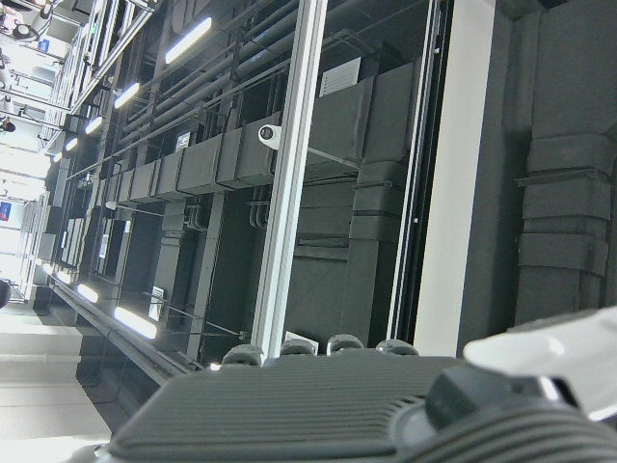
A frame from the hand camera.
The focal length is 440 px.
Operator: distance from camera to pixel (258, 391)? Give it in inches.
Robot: Roughly 4.3 inches from the viewpoint.
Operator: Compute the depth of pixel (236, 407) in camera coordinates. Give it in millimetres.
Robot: The depth is 103 millimetres.
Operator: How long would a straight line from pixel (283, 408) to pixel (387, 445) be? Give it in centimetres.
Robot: Around 2.6 centimetres.
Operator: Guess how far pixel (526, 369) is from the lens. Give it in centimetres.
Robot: Maybe 9.1 centimetres.
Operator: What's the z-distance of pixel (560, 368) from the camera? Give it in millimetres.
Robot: I'd estimate 91 millimetres.
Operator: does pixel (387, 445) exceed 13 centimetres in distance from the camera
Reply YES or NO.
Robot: NO.
